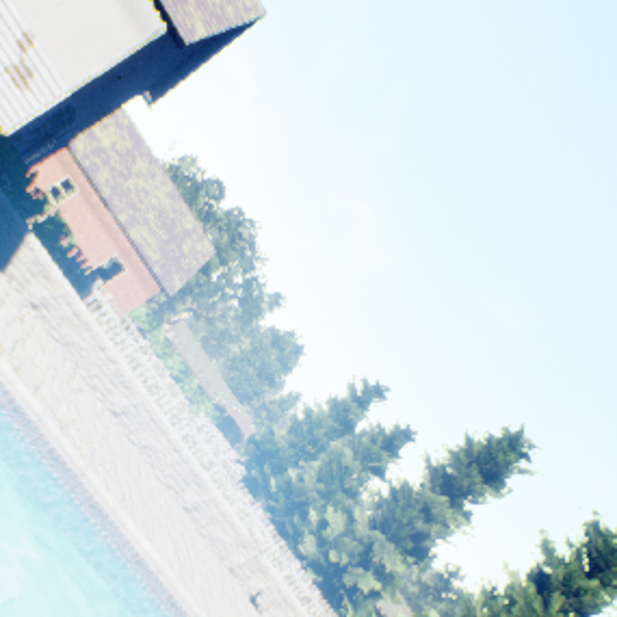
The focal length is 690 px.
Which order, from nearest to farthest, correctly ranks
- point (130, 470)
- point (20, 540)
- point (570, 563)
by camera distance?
1. point (20, 540)
2. point (130, 470)
3. point (570, 563)

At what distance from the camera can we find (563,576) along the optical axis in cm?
2453

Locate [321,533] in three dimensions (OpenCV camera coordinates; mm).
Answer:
(554, 11107, 32786)

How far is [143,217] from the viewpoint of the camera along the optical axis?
41.8 meters

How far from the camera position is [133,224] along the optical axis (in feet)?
134

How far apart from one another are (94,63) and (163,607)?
1642 cm

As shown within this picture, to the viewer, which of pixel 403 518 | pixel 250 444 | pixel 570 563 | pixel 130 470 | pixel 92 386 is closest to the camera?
pixel 130 470

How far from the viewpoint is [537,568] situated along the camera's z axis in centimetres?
2540

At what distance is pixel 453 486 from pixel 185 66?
22.3 metres

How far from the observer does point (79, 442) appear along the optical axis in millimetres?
8849

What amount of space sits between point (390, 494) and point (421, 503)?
7.21 ft

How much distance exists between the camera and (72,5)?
65.3ft

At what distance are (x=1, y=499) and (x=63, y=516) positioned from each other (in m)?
0.77

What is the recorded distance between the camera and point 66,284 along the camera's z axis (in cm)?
1249

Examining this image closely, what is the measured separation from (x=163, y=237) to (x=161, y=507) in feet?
107

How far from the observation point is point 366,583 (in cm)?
3064

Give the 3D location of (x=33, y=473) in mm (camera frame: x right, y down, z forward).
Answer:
(-3315, 1995, 7870)

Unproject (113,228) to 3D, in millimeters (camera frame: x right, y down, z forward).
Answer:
(-11364, -4377, 39945)

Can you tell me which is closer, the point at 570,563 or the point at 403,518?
the point at 570,563

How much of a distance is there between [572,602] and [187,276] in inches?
1114

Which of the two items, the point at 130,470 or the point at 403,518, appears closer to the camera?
the point at 130,470

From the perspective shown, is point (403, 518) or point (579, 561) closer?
point (579, 561)

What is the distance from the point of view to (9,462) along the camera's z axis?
306 inches
